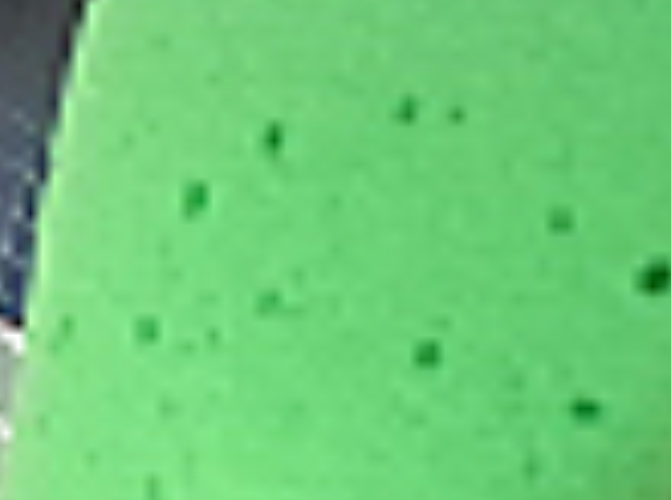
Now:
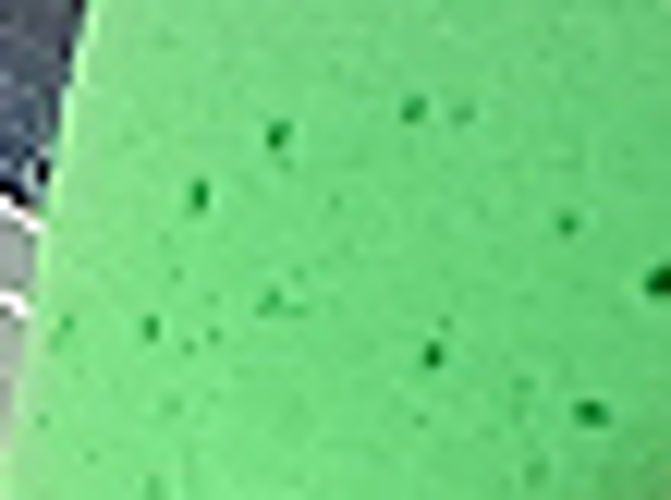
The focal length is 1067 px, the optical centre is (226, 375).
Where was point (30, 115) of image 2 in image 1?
out of view
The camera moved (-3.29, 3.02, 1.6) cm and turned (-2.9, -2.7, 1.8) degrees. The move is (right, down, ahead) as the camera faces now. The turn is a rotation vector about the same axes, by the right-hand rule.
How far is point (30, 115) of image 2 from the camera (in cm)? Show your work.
In image 1: out of view, so can't triangulate
Depth by eye: about 105.7 cm
